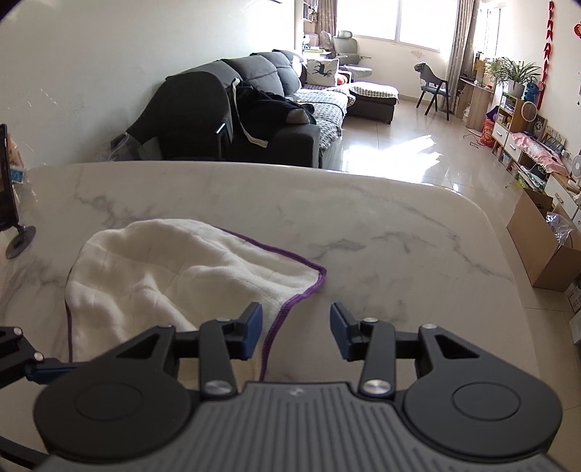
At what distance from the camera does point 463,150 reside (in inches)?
98.13

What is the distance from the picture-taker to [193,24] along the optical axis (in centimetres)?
111.1

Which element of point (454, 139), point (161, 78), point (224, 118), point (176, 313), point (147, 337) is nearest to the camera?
point (147, 337)

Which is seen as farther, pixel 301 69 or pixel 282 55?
pixel 301 69

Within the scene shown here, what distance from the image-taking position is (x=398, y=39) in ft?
10.823

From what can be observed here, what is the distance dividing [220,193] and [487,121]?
3.664 metres

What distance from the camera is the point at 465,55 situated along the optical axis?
3027 mm

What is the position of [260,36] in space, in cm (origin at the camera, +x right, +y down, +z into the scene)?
(-37.8, -199.8, 203.4)

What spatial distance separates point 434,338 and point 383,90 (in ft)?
11.040

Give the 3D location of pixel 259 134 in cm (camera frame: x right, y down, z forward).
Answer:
(-16.9, -46.1, 107.9)

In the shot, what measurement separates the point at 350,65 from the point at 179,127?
365.5 cm

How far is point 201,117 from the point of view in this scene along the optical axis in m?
0.934

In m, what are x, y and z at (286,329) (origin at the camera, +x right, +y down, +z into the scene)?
(-0.011, 0.070, 0.213)

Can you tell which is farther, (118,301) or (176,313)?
(118,301)

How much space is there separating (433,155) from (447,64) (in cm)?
250.7

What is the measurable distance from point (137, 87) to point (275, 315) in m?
1.315

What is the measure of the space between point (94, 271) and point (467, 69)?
16.888 ft

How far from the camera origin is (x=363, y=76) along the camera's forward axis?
3.372 metres

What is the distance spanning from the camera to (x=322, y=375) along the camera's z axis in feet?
0.602

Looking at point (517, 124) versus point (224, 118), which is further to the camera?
point (517, 124)

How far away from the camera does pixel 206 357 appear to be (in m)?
0.070

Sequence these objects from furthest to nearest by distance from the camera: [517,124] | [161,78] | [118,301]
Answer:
[517,124]
[161,78]
[118,301]

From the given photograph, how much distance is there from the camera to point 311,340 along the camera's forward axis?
0.206 metres
